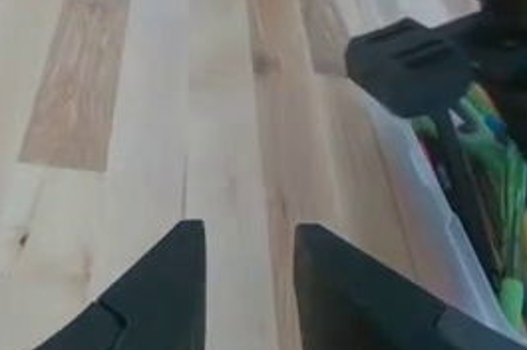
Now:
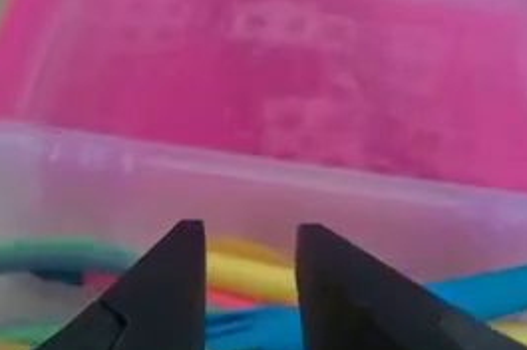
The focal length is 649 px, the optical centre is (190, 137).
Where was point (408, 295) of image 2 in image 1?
on the gripper
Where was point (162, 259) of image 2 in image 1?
on the gripper
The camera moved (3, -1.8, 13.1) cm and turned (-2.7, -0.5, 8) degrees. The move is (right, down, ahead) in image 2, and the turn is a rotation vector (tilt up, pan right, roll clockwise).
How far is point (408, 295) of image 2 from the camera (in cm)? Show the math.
In image 1: it moves with the camera, so can't triangulate
Estimated depth: about 7.7 cm
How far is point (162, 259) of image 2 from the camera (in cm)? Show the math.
In image 1: it moves with the camera, so can't triangulate
Estimated depth: about 8.8 cm
